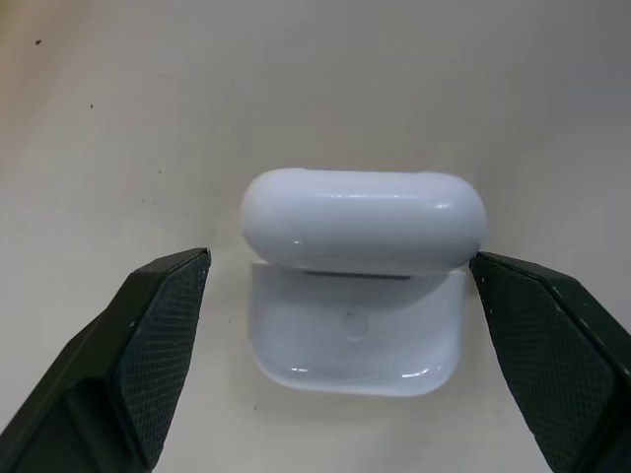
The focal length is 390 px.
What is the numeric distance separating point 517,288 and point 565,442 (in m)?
0.028

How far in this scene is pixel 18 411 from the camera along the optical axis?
0.055 m

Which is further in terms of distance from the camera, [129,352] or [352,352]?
[352,352]

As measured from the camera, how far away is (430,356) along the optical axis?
9.0 centimetres

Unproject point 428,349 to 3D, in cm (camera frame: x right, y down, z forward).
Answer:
(2.6, 2.6, 9.0)

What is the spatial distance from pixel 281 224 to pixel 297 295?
2.2 centimetres

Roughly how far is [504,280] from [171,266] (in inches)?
2.76

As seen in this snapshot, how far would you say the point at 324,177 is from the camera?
3.10 inches

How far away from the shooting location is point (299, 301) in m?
0.091

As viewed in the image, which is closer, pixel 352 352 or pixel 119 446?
pixel 119 446

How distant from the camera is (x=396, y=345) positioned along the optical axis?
0.089 metres

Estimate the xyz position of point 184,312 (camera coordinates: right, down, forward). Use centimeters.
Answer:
(-2.7, 1.6, 8.0)

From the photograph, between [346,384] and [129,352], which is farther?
[346,384]

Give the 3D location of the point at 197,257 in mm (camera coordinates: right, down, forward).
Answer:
(-27, 5, 90)

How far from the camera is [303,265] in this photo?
0.079m

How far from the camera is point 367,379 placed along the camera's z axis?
91 mm

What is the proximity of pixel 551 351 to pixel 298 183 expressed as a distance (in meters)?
0.056

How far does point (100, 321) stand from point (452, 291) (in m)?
0.073

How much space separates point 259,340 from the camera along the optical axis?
0.093m

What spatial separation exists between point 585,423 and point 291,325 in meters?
0.058

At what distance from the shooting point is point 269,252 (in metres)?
0.080
